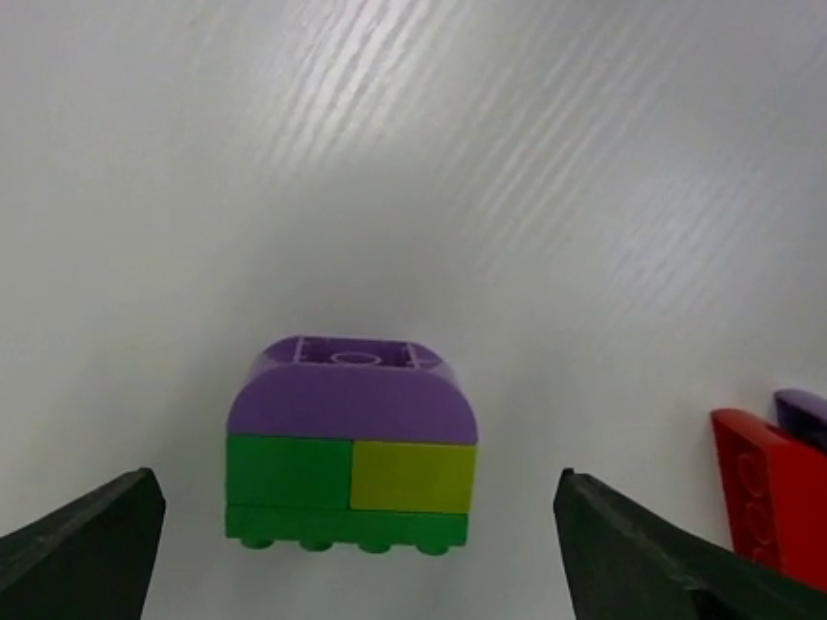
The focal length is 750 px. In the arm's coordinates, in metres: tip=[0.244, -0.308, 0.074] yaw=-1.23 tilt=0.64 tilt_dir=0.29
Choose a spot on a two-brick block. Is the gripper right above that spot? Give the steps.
Two-brick block: at (350, 430)
Spot straight below the gripper: (355, 432)
Gap right in the image ≈ -0.001 m
Gap up in the image ≈ 0.000 m
Image right, in the arm's axes = (cos(yaw), sin(yaw)) = (cos(-1.23), sin(-1.23)) = (0.334, -0.942)
Image up, in the arm's axes = (-sin(yaw), cos(yaw)) = (0.942, 0.334)
Move = gap right × image right + gap up × image up = -0.001 × (0.334, -0.942) + 0.000 × (0.942, 0.334) = (0.000, 0.001) m
New position = tip + move = (0.244, -0.308) + (0.000, 0.001) = (0.244, -0.307) m
Length of the move = √(0.000² + 0.001²) = 0.001 m
Lined up (within 0.02 m)? 0.001 < 0.02, so yes
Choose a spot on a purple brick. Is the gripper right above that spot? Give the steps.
Purple brick: at (312, 387)
Spot straight below the gripper: (355, 432)
Gap right in the image ≈ -0.011 m
Gap up in the image ≈ 0.012 m
Image right, in the arm's axes = (cos(yaw), sin(yaw)) = (cos(-1.23), sin(-1.23)) = (0.334, -0.942)
Image up, in the arm's axes = (-sin(yaw), cos(yaw)) = (0.942, 0.334)
Move = gap right × image right + gap up × image up = -0.011 × (0.334, -0.942) + 0.012 × (0.942, 0.334) = (0.008, 0.014) m
New position = tip + move = (0.244, -0.308) + (0.008, 0.014) = (0.252, -0.294) m
Length of the move = √(0.008² + 0.014²) = 0.016 m
Lined up (within 0.02 m)? 0.016 < 0.02, so yes
